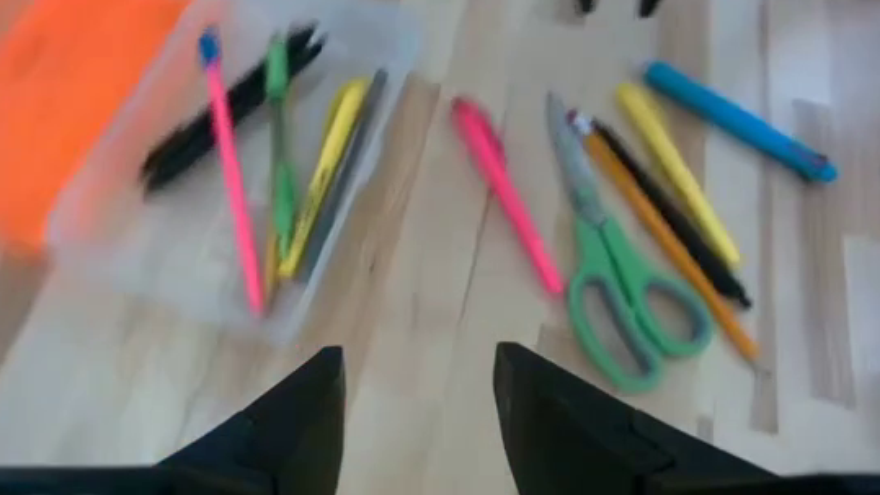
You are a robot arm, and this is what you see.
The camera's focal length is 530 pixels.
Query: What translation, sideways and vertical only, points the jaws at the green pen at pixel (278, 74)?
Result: 7cm to the left, then 6cm up
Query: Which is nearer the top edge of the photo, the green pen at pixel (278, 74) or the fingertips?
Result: The green pen at pixel (278, 74)
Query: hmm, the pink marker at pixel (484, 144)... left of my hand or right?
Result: Right
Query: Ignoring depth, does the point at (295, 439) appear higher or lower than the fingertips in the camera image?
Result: Lower
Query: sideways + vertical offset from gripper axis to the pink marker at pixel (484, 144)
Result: 5cm to the right, then 2cm up
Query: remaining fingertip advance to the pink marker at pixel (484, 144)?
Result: ~23cm
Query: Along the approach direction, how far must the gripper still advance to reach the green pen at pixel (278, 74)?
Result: ~23cm
